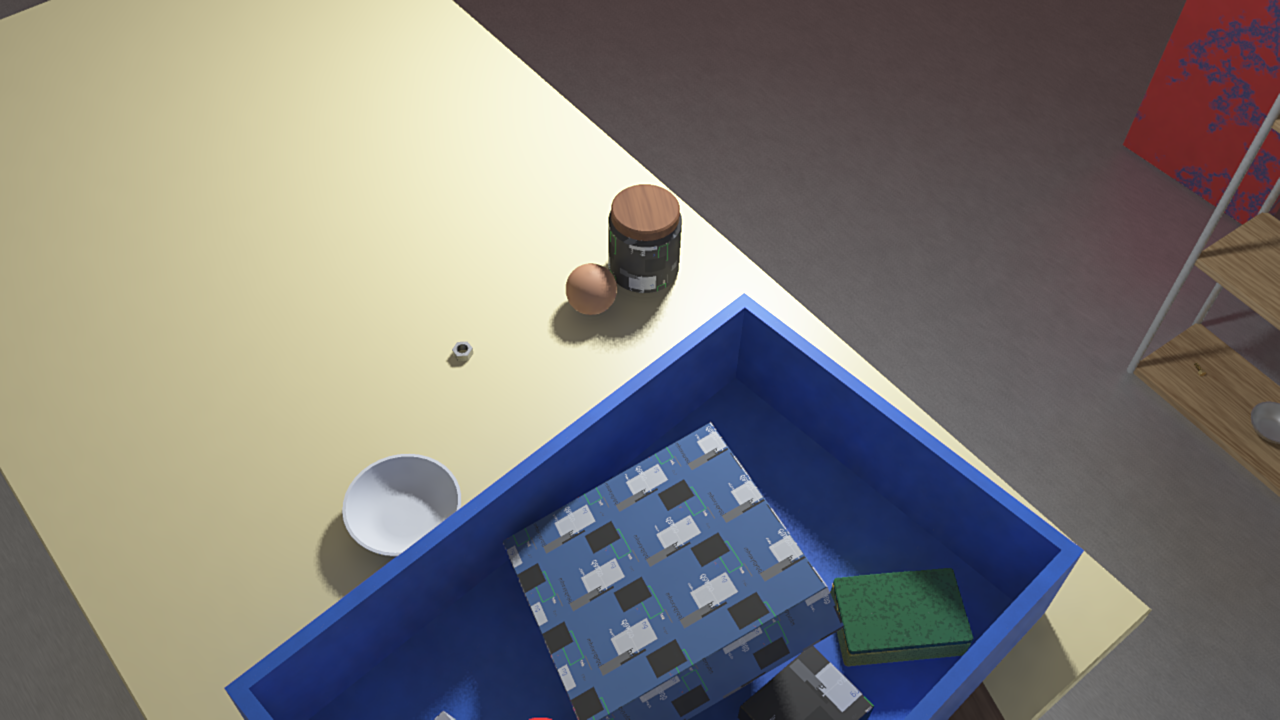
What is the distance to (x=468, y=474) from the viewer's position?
4.026 ft

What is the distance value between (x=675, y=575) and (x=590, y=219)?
55.5cm

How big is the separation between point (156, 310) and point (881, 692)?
86.6 centimetres

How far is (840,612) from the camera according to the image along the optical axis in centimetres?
110.5

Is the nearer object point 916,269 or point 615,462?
point 615,462

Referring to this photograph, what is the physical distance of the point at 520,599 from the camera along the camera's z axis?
1.142 metres

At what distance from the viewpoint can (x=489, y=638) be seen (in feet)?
3.666

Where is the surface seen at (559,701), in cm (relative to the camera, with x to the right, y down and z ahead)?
(-7.1, 30.2, 108.2)

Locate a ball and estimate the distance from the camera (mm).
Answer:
(591,289), 1314 mm

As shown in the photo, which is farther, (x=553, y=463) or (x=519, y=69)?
(x=519, y=69)

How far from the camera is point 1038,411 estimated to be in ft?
7.558

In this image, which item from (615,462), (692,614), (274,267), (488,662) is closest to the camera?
(692,614)

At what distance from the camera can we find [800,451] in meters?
1.248

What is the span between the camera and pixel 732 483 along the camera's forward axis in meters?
1.071

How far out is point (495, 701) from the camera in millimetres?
1081

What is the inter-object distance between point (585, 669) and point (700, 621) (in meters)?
0.101

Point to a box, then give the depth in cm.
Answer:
[807, 694], 106.1 cm

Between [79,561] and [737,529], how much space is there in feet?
2.064

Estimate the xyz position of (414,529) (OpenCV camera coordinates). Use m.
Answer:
(-0.218, 0.164, 1.183)
